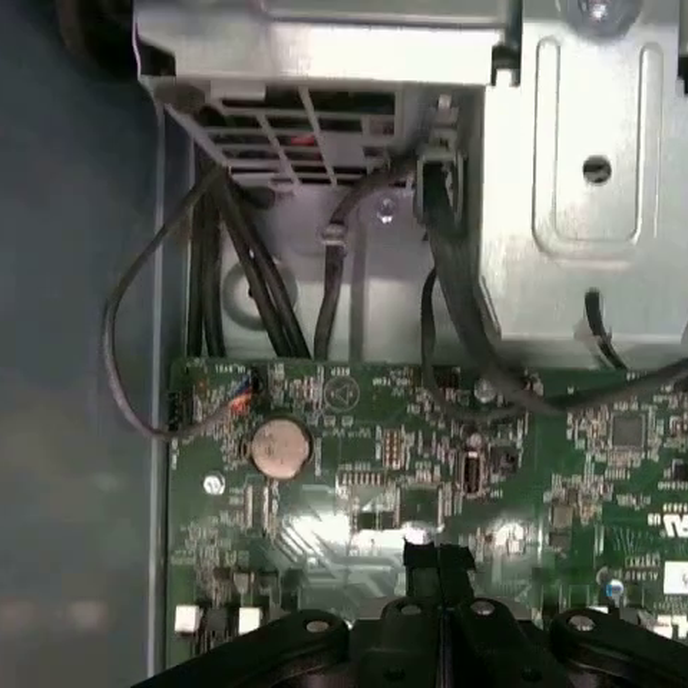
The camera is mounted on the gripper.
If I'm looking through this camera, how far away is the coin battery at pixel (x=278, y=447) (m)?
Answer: 0.195
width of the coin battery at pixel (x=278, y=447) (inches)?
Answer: 0.8
